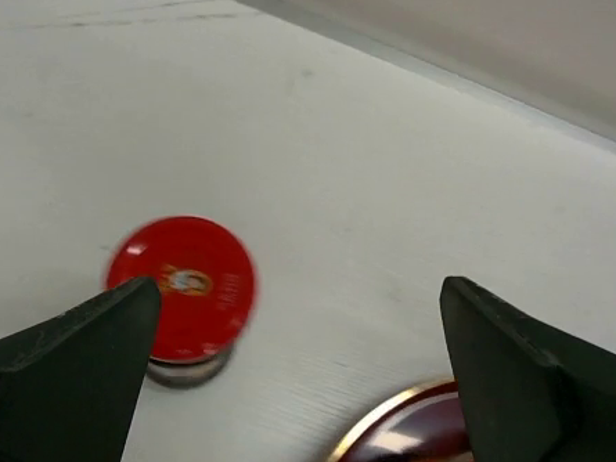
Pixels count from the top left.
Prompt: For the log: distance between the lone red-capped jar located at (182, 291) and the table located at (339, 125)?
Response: 10 inches.

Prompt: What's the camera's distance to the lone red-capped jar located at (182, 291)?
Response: 9 inches.

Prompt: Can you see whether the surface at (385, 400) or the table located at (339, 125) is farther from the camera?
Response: The table located at (339, 125).

